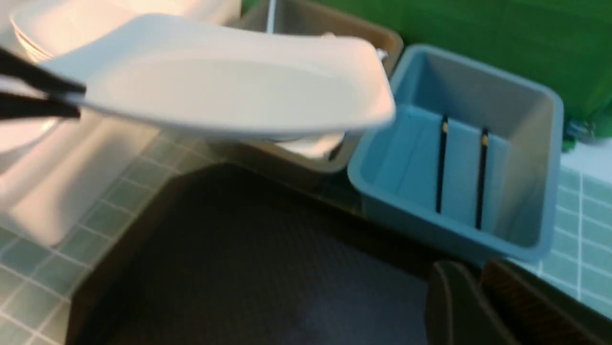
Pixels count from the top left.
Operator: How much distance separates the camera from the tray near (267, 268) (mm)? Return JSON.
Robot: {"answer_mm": 501}
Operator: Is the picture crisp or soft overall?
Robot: Soft and somewhat blurry
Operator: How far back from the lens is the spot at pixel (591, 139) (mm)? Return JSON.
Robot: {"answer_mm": 692}
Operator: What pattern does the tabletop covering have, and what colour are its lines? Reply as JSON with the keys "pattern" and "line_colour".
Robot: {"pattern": "grid", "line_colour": "white"}
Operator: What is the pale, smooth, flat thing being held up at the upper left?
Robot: It looks like a white plate or shallow dish, tilted so it is seen nearly edge-on.
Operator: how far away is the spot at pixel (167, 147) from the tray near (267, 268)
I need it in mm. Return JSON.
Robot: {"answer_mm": 231}
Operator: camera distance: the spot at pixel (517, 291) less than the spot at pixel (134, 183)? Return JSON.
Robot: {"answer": true}
